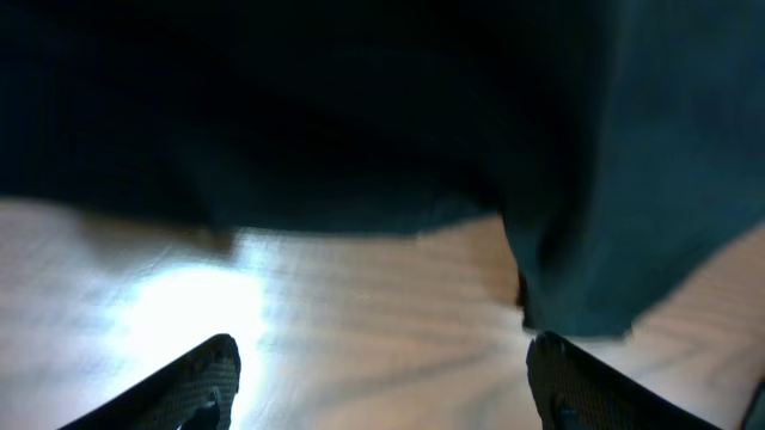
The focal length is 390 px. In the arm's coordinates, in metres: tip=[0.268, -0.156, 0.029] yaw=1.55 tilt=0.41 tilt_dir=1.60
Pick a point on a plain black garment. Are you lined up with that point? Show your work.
Plain black garment: at (375, 117)
Spot straight below the gripper: (335, 272)
Error right in the picture ≈ 0.014 m
Error up in the picture ≈ 0.049 m
Picture right, in the arm's axes = (cos(yaw), sin(yaw)) = (cos(1.55), sin(1.55)) = (0.021, 1.000)
Picture up, in the arm's axes = (-sin(yaw), cos(yaw)) = (-1.000, 0.021)
Move = error right * picture right + error up * picture up = 0.014 * (0.021, 1.000) + 0.049 * (-1.000, 0.021) = (-0.049, 0.015) m
Goal = tip + move = (0.268, -0.156) + (-0.049, 0.015) = (0.219, -0.141) m
Length of the move = sqrt((-0.049)^2 + 0.015^2) = 0.051 m
Lined up (within 0.02 m)? 0.051 >= 0.02, so no
